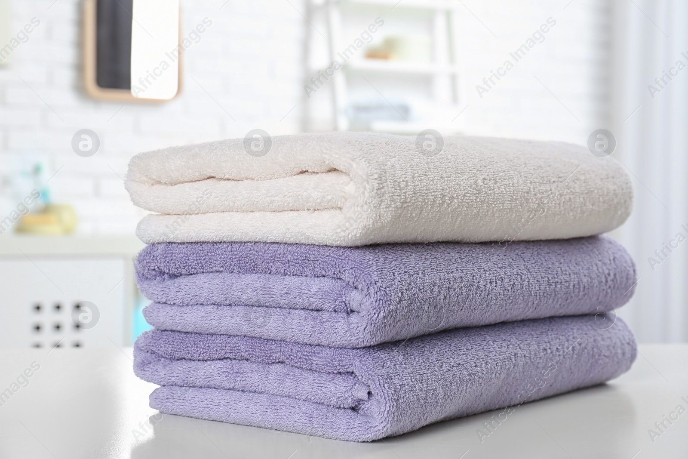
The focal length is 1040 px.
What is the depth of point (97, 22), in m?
2.190
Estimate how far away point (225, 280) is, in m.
0.762
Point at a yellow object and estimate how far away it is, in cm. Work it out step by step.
Location: (50, 221)
Edges: (16, 226), (75, 217)
Apparent size = sqrt((75 - 16)^2 + (226 - 217)^2) = 60 px
True size: about 11.9 cm
Depth = focal length * true size / apparent size = 1040 * 11.9 / 60 = 206.3 cm
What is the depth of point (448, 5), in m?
2.533
